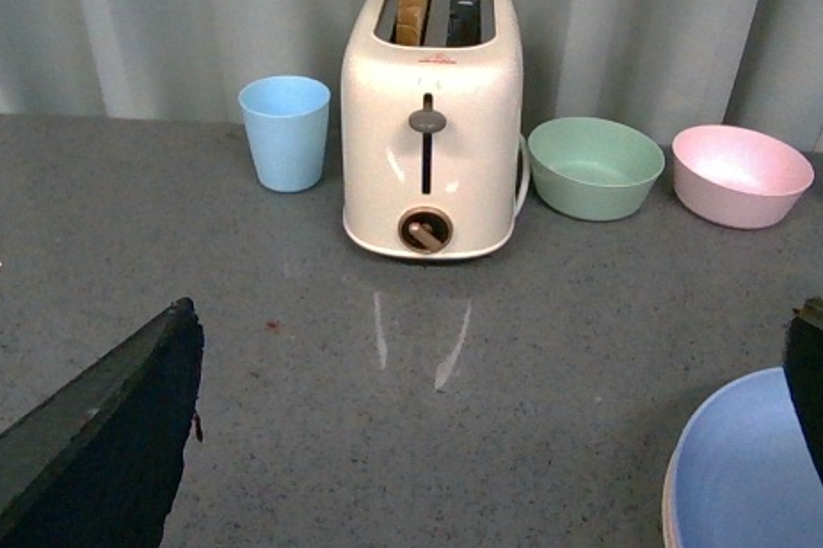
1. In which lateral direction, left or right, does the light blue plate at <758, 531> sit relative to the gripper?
Looks like right.
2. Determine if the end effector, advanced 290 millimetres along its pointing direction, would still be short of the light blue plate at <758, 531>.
no
